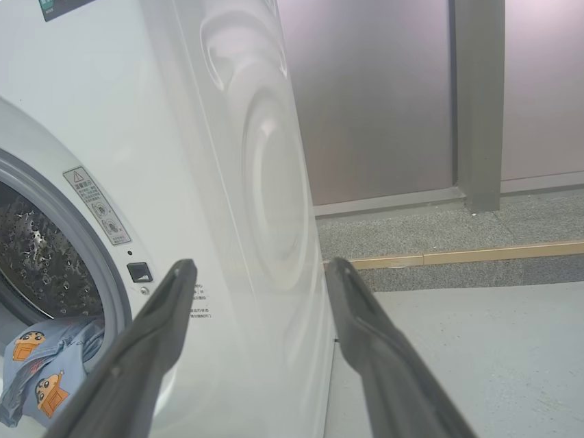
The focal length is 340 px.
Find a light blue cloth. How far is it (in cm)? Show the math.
Position in the image: (47, 352)
Edge pixels: (44, 425), (57, 319)
Size in the image = sqrt((57 - 44)**2 + (425 - 319)**2) = 107 px
Physical size ~ 14.4 cm
Distance = focal length * physical size / size in the image = 340 * 14.4 / 107 = 45.8 cm
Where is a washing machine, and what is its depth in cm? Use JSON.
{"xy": [65, 142], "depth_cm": 28.1}
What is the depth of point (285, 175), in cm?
53.3
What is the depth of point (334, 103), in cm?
116.0
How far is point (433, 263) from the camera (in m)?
0.919
